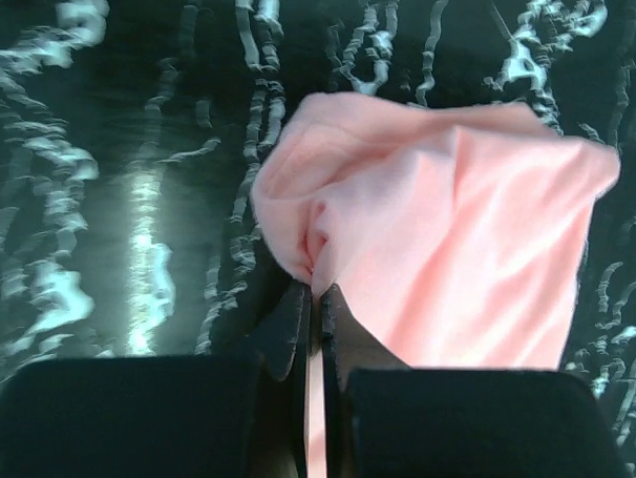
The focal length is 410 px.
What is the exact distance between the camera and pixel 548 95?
0.845 feet

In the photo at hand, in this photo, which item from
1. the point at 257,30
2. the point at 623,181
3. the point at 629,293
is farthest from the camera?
the point at 629,293

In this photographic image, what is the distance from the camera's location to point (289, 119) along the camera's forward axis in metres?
0.232

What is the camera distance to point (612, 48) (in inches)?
10.14

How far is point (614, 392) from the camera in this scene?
333 millimetres

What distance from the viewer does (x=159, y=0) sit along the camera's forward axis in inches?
8.17

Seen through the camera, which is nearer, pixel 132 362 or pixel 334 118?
pixel 132 362

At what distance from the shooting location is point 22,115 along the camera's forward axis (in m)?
0.209

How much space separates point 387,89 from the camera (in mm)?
239

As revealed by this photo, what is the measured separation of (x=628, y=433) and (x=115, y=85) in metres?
0.471

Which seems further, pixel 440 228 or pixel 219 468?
pixel 440 228

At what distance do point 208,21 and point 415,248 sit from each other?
158mm

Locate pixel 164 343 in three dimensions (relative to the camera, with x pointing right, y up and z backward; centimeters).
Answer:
(-9.5, -6.4, -25.2)

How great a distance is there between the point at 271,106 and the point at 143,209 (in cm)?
9.2

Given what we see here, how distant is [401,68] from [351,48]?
0.105 feet

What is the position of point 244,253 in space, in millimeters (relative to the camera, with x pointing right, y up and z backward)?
(-44, -9, -248)

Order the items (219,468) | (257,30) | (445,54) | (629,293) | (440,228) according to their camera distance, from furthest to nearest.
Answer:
(629,293), (445,54), (257,30), (440,228), (219,468)

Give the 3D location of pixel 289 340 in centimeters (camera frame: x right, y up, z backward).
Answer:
(-0.6, -2.2, -9.0)

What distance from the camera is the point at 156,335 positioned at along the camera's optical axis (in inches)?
9.86

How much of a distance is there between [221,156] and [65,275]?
0.112m

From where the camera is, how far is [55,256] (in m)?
0.229

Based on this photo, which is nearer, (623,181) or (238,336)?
(238,336)

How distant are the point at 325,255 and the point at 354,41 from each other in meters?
0.145
